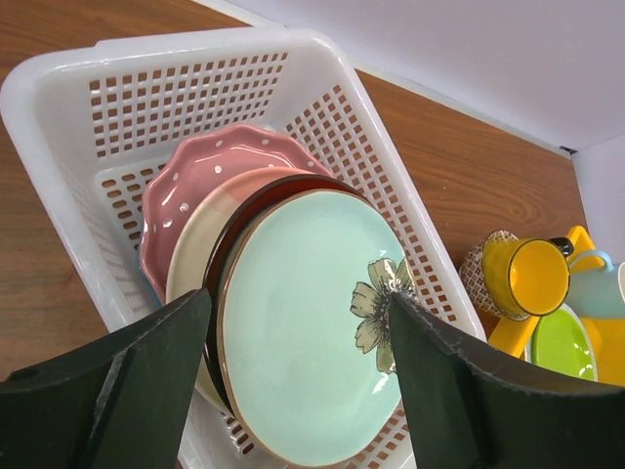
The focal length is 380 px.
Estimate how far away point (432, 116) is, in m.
0.570
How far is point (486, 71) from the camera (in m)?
0.581
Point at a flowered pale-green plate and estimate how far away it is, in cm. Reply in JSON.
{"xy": [309, 363], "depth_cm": 28.6}
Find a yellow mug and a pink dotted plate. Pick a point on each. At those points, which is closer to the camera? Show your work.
Yellow mug: pixel (525, 271), depth ≈ 47.3 cm
Pink dotted plate: pixel (211, 158), depth ≈ 31.5 cm
Comparison: 31.5 < 47.3
Closer to the camera: pink dotted plate
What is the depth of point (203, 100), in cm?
31.3
